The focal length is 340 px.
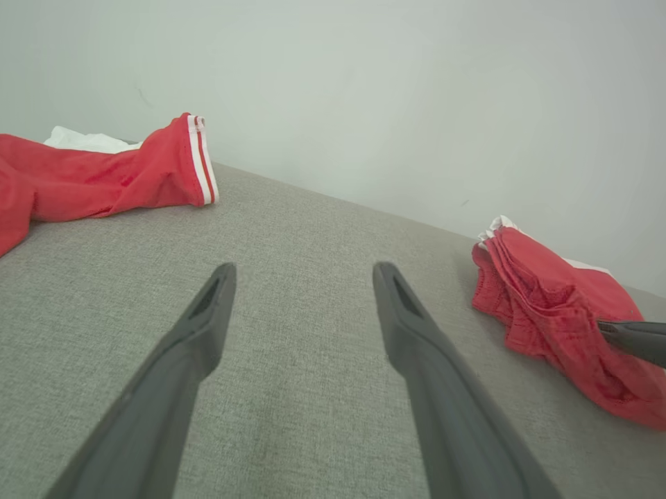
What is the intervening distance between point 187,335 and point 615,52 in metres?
0.702

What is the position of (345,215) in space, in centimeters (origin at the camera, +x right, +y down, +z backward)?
(1.5, -4.0, -41.0)

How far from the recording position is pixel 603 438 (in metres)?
0.242

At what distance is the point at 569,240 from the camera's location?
67.4 cm

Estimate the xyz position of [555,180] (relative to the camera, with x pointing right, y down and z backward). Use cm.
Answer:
(38.2, -11.9, -61.7)

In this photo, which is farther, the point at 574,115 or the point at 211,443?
the point at 574,115

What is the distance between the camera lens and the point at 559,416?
0.245 metres

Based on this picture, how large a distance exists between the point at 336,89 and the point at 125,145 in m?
0.327

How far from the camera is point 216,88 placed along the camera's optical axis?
540 mm

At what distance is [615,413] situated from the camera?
0.835 feet

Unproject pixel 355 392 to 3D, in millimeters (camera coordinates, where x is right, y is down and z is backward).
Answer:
(14, 89, -207)

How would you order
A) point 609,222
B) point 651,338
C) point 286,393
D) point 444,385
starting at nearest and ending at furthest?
point 444,385
point 286,393
point 651,338
point 609,222

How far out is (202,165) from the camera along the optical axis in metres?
0.301

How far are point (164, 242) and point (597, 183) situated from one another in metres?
0.702

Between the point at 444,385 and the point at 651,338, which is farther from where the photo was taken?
the point at 651,338

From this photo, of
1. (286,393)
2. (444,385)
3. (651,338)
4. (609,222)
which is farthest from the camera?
(609,222)

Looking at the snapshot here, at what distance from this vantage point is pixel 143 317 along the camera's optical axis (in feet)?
0.662

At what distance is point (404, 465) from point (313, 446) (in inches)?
2.04

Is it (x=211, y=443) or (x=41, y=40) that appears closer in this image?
(x=211, y=443)

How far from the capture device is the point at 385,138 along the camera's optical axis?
58.2cm

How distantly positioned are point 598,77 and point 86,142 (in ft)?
2.372

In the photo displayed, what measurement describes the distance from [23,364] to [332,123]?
20.41 inches

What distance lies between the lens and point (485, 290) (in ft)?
1.030
